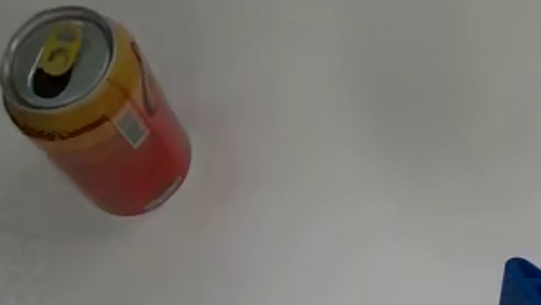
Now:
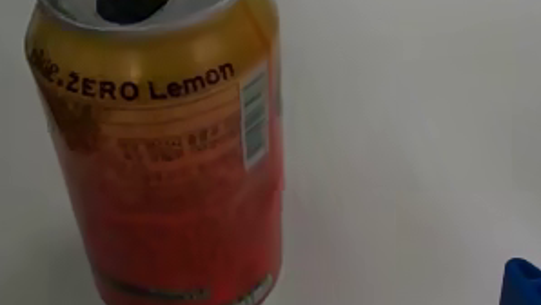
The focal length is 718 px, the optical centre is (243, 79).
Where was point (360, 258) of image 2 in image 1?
[241, 161]
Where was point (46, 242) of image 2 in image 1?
hidden
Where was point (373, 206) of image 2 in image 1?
[256, 122]
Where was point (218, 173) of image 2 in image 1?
[116, 157]
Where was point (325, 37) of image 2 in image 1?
out of view
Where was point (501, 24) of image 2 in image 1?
out of view
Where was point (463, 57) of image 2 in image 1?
out of view
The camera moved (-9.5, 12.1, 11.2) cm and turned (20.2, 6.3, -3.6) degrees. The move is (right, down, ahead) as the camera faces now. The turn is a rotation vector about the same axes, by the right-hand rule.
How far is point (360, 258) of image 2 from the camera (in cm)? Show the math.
In image 1: (241, 161)
Lens distortion: small
Corrected for the turn = (241, 161) rotated by (-20.2, -6.3, 3.6) degrees = (142, 439)
Parallax in x = 142 - 360 = -218 px
Pixels from centre = 142 - 243 = -101 px
Depth = (focal length × move right - pixels from centre × move ahead) / parallax = (718 × (-9.5) - (-101) × 11.2) / (-218) = (-6821 - (-1131.2)) / (-218) = -5689.8 / (-218) = 26.1 cm
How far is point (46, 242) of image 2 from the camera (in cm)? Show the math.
In image 1: hidden, so can't triangulate
Estimated depth ≈ 27.1 cm
